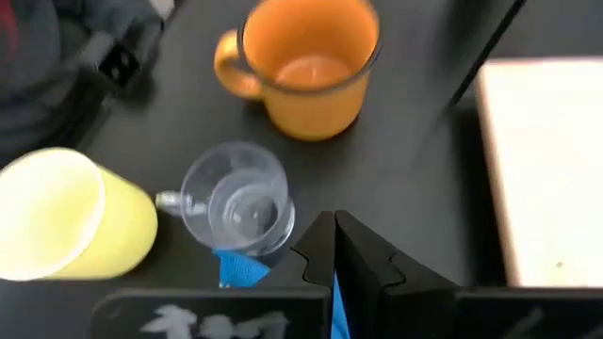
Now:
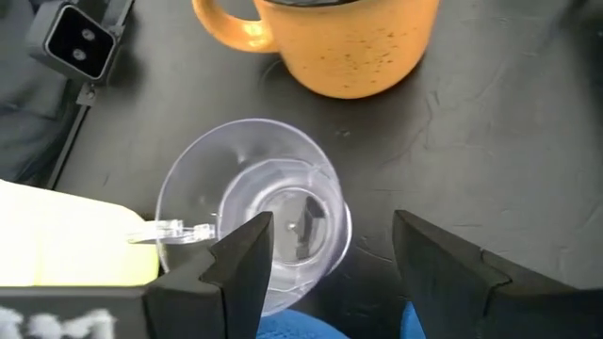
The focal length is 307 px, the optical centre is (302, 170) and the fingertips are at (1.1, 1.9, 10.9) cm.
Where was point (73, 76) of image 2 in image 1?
[103, 85]
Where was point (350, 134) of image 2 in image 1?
[304, 160]
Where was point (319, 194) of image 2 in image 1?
[276, 197]
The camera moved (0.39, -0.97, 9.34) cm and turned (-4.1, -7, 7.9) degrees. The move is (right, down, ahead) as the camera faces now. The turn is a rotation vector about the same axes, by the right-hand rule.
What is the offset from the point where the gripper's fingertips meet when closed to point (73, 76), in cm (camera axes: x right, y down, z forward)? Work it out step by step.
In image 1: (103, 85)
Lens distortion: small
Corrected for the turn = (103, 85) rotated by (4.1, 7, -7.9) degrees = (139, 92)
Shift in x = 139 - 73 = 66 px
Pixels from centre = 139 - 302 = -163 px
Depth = (focal length * move right - pixels from centre * move ahead) / shift = (307 * 0.39 - (-163) * 9.34) / 66 = (119.73 - (-1522.42)) / 66 = 1642.15 / 66 = 24.9 cm
Right of the camera ≈ -18.8 cm
Down from the camera ≈ -7.7 cm
From the fingertips = (right, down, depth) - fingertips = (-18.8, -7.7, 24.9) - (1.1, 1.9, 10.9) = (-19.9, -9.6, 14.0) cm
Would the fingertips close on that exact spot? no
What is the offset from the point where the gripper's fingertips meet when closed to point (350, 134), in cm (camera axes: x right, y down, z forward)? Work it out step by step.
In image 1: (304, 160)
Lens distortion: small
Corrected for the turn = (304, 160) rotated by (4.1, 7, -7.9) degrees = (339, 135)
Shift in x = 339 - 350 = -11 px
Pixels from centre = 339 - 302 = 37 px
Depth = (focal length * move right - pixels from centre * move ahead) / shift = (307 * 0.39 - 37 * 9.34) / (-11) = (119.73 - 345.58) / (-11) = -225.85 / (-11) = 20.5 cm
Right of the camera = (x - centre x) * depth / focal length = (350 - 302) * 20.5 / 307 = 3.2 cm
Down from the camera = (y - centre y) * depth / focal length = (134 - 170) * 20.5 / 307 = -2.4 cm
From the fingertips = (right, down, depth) - fingertips = (3.2, -2.4, 20.5) - (1.1, 1.9, 10.9) = (2.1, -4.3, 9.6) cm
Would the fingertips close on that exact spot? no
